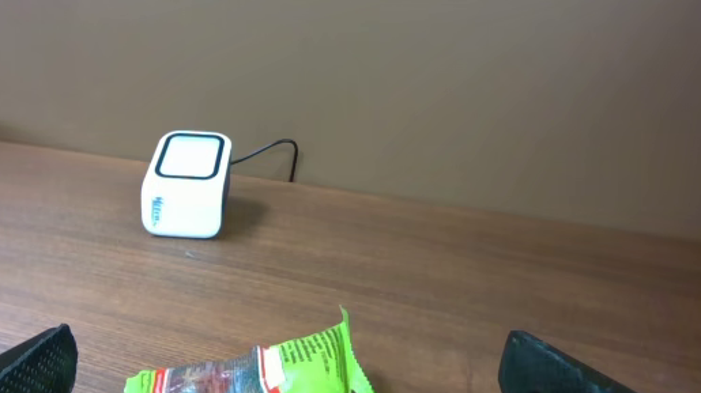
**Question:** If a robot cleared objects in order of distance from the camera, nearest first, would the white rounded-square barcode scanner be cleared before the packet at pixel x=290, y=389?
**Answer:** no

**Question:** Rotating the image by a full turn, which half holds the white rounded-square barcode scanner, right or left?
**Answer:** left

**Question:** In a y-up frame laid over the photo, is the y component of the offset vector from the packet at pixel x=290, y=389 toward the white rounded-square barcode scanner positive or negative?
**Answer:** positive

